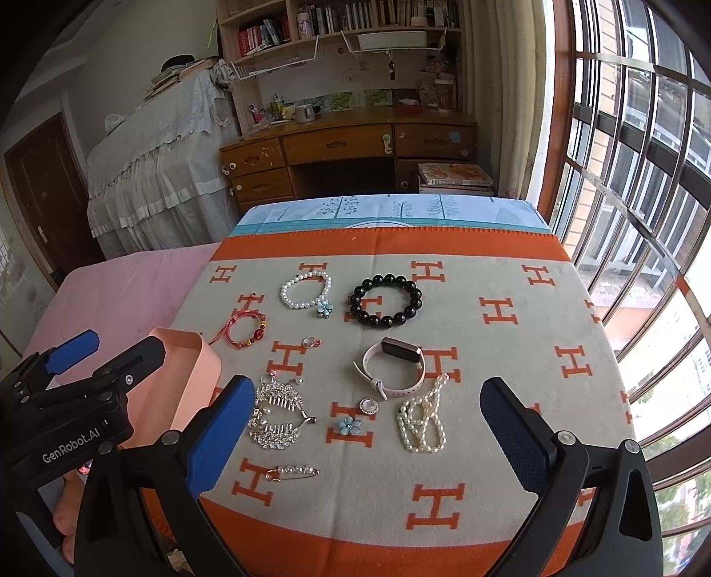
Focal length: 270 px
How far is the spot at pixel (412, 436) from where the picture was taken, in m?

0.236 m

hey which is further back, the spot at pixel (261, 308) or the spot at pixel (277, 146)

the spot at pixel (277, 146)

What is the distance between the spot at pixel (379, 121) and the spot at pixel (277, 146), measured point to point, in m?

0.477 m

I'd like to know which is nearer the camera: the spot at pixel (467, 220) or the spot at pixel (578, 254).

the spot at pixel (467, 220)

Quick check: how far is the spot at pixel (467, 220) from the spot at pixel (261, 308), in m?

0.388 m

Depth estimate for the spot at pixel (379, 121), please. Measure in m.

0.931 m

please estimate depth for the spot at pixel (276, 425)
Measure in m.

0.254 m

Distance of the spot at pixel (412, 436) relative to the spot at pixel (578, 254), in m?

0.878 m

